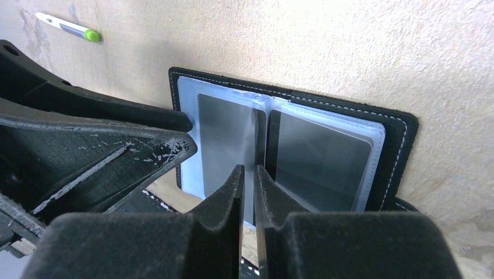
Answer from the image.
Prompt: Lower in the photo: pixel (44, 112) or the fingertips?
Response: The fingertips are lower in the photo.

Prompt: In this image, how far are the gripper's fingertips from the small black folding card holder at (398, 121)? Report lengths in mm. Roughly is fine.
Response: Distance is 81mm.

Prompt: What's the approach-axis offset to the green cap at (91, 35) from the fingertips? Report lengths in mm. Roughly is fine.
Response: 133mm from the fingertips.

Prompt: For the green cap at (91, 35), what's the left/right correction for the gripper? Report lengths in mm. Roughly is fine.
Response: It's 141mm left.

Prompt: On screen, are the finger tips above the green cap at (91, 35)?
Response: No.

